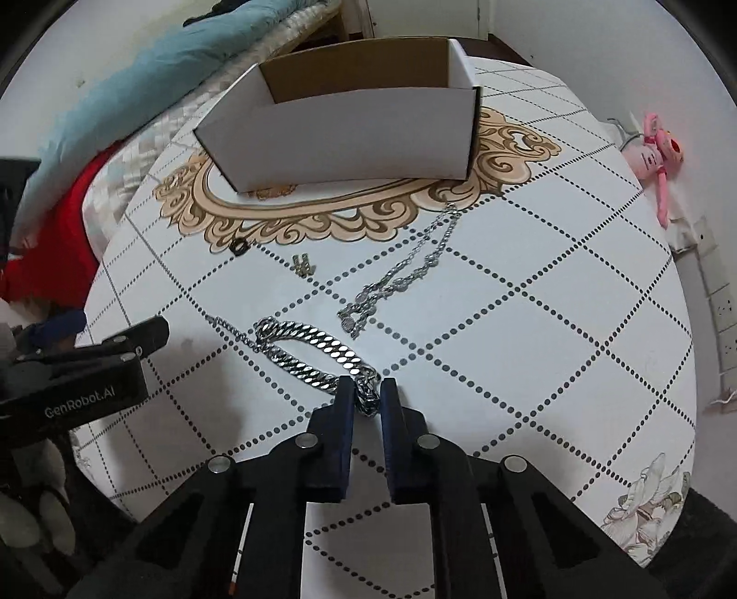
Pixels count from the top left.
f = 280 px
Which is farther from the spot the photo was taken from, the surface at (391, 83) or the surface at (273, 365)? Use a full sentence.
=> Between the surface at (391, 83) and the surface at (273, 365), the greater distance from the camera belongs to the surface at (391, 83).
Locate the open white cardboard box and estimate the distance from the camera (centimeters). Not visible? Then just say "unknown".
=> (341, 138), 14.3 cm
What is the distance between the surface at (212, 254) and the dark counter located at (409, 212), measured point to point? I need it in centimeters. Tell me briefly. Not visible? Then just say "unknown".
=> unknown
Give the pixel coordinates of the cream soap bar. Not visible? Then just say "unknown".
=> unknown
